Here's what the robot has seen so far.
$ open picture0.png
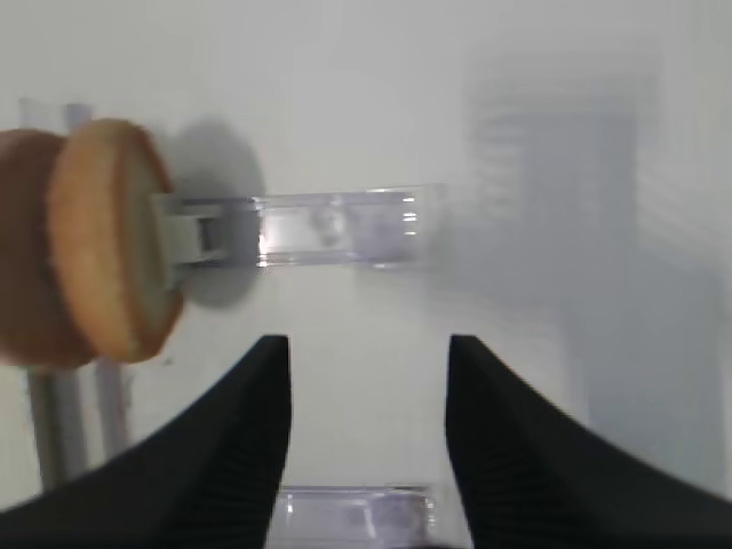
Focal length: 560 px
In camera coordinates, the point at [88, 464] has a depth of 29.4 cm.
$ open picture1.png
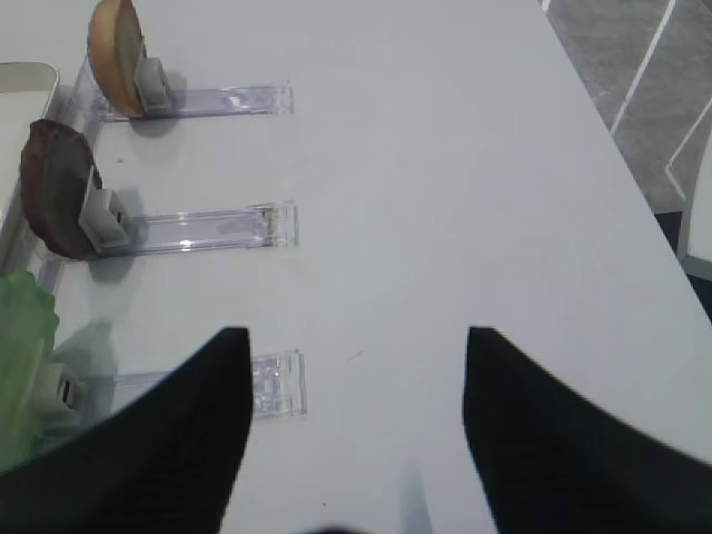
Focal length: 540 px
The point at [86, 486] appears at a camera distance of 6.1 cm.
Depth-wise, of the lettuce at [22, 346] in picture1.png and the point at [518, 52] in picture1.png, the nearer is the lettuce at [22, 346] in picture1.png.
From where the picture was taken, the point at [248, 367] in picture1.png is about 11.8 cm away.
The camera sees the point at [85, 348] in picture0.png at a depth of 20.7 cm.
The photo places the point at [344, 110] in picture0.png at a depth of 25.2 cm.
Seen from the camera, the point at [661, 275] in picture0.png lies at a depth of 25.2 cm.
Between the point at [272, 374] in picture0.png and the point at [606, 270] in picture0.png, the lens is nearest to the point at [272, 374] in picture0.png.
